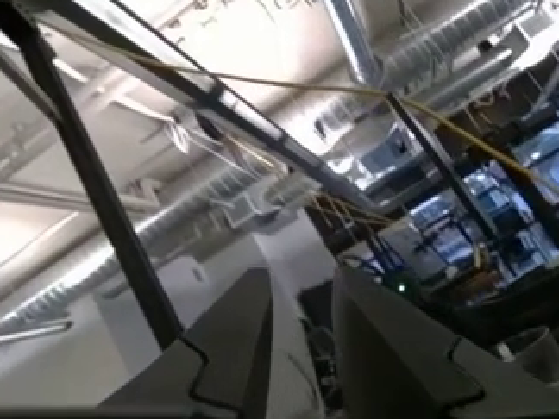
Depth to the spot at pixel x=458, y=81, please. 526.2 centimeters.
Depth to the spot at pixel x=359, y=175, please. 544.5 centimeters.
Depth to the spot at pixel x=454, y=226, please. 430.1 centimeters.
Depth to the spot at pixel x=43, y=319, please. 525.4 centimeters.
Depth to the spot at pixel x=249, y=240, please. 551.3 centimeters.
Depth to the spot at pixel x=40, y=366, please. 516.4 centimeters.
